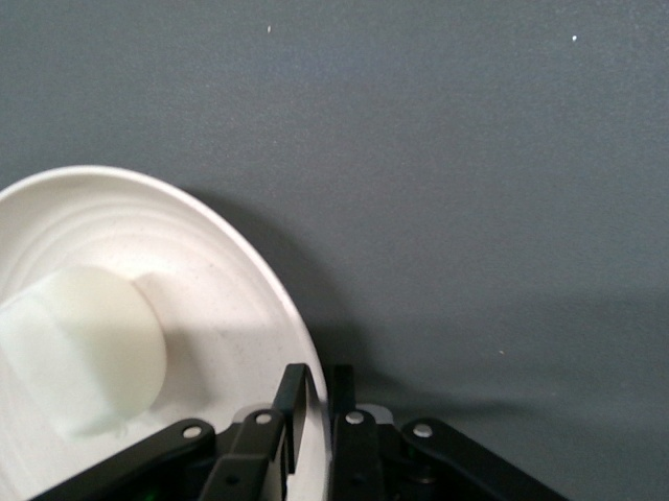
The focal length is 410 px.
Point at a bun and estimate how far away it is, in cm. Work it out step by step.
Position in the image: (89, 350)
Edges: (42, 279), (134, 417)
Size in the image = √((134 - 42)² + (417 - 279)²) = 166 px
Physical size ≈ 6.0 cm
Distance = focal length · physical size / size in the image = 410 · 6.0 / 166 = 14.8 cm
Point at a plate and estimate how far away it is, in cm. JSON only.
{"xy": [231, 303], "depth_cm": 16.4}
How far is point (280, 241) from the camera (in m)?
0.163
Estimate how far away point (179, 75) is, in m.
0.167
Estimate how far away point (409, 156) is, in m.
0.148
